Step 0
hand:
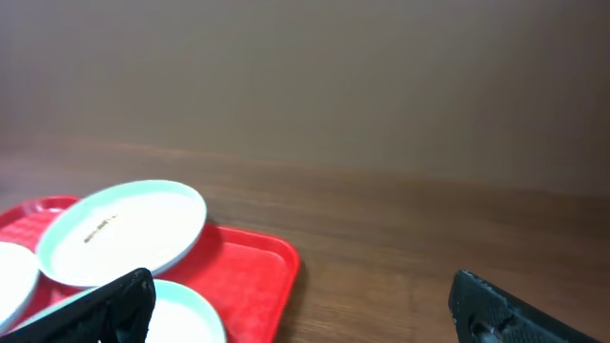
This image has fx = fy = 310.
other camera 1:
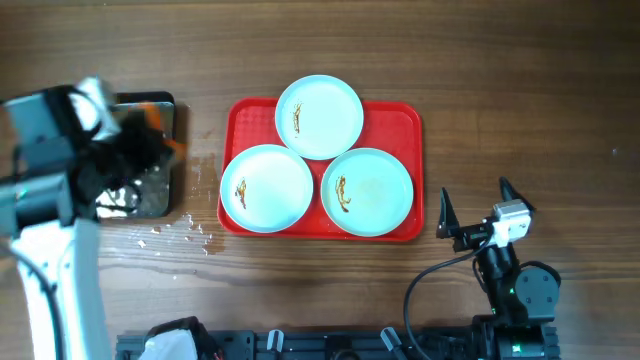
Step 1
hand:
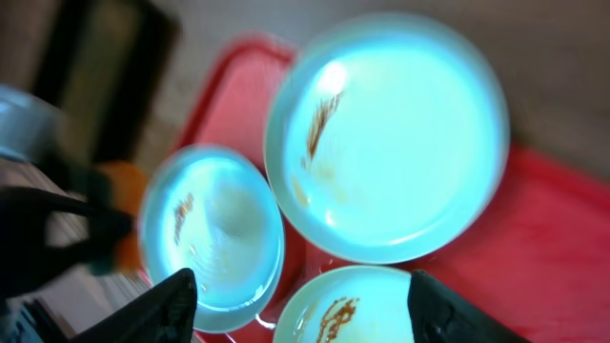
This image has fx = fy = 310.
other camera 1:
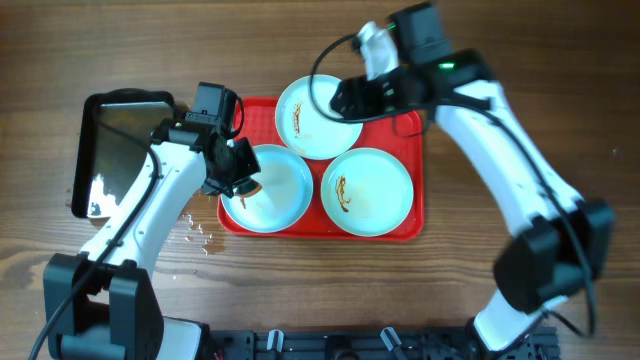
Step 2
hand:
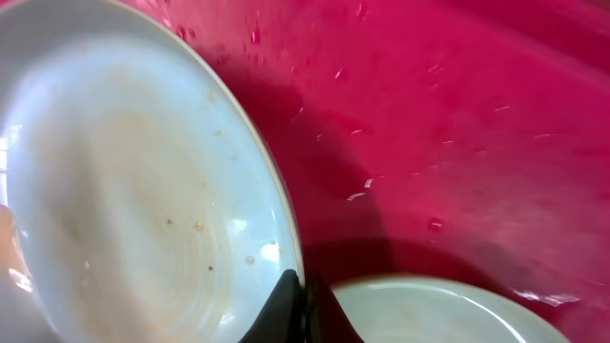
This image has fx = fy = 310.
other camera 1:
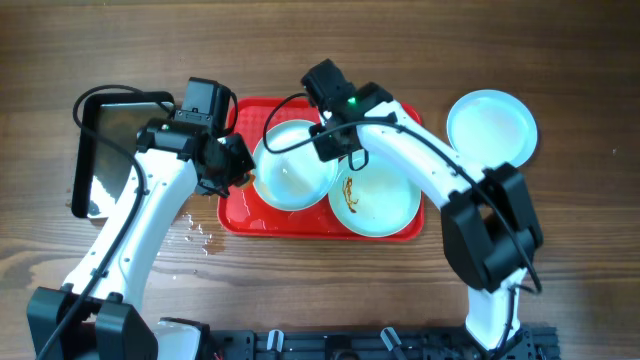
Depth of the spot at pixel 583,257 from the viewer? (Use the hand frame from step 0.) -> 15.7 in
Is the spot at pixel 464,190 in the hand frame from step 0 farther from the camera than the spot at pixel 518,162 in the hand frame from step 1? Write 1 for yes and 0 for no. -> 1
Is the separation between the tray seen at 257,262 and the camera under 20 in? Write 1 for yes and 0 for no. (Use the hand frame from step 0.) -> 1
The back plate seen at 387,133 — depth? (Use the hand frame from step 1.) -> 9.7 in
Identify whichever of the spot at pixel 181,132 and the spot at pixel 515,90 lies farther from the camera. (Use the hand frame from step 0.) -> the spot at pixel 181,132
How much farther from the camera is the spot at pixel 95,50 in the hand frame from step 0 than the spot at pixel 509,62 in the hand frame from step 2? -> 18.9 in
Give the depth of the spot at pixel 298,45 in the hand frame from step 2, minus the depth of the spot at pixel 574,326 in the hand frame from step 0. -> -6.6 in
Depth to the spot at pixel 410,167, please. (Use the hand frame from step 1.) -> 9.4 in
